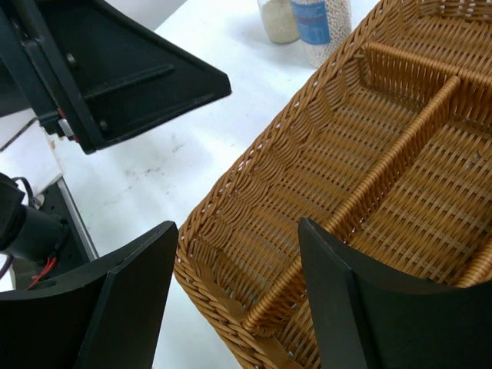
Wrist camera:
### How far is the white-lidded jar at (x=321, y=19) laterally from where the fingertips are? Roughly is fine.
Best guess: 8 cm right.

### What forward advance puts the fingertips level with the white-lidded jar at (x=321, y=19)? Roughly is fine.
25 cm in the pointing direction.

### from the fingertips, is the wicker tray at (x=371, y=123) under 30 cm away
yep

